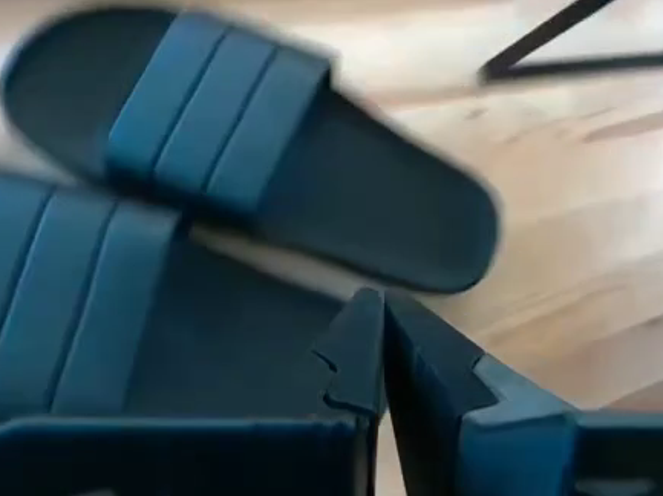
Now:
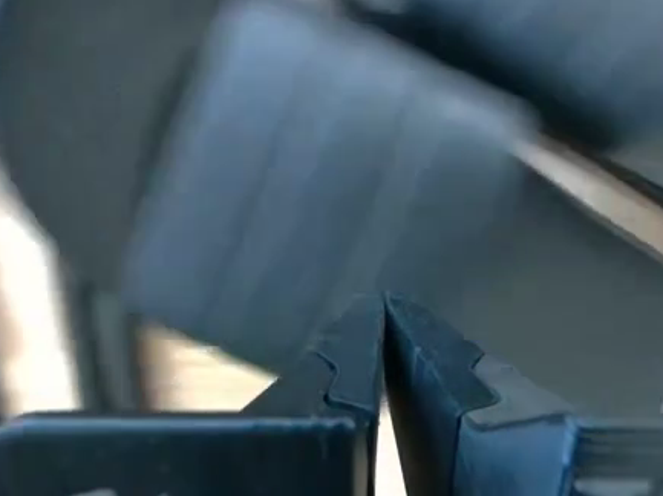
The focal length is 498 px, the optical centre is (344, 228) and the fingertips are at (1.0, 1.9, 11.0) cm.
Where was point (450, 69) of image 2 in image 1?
[140, 201]
